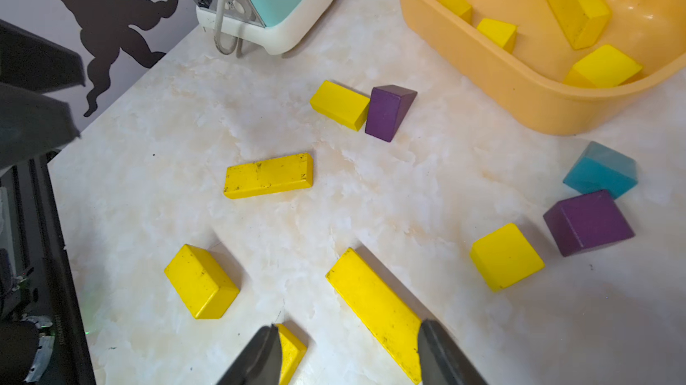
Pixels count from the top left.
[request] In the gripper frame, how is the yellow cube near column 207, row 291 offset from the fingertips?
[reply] left by 11.6 cm, down by 8.8 cm, forward by 10.2 cm
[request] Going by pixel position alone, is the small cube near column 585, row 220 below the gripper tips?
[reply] no
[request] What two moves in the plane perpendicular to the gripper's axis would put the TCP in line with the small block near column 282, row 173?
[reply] left by 6.5 cm, down by 2.6 cm
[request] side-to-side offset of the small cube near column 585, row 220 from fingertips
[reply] right by 14.4 cm
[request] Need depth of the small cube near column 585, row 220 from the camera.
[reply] approx. 17.2 cm
